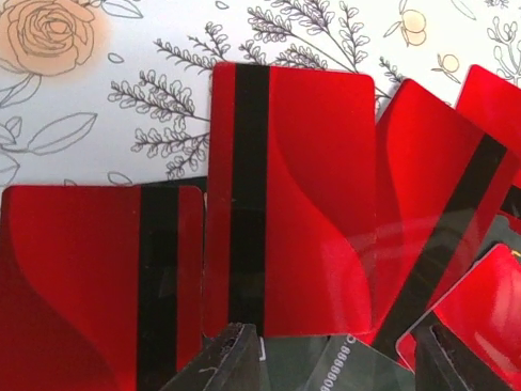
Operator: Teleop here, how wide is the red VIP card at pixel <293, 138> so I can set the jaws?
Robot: Around 54 mm, I'd say.
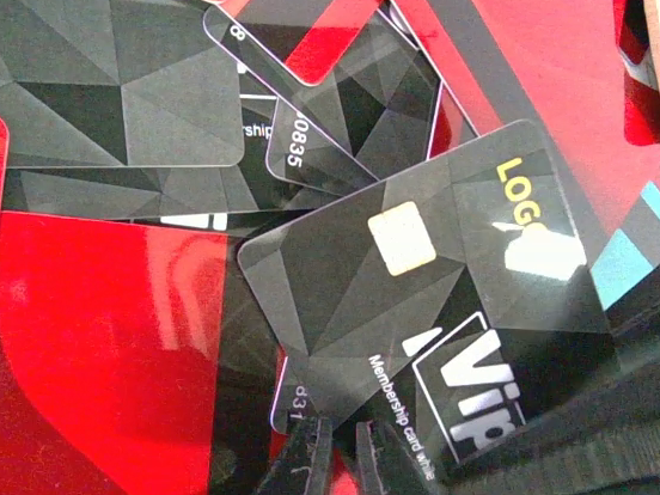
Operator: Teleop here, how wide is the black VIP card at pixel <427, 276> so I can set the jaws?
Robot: Around 54 mm, I'd say.
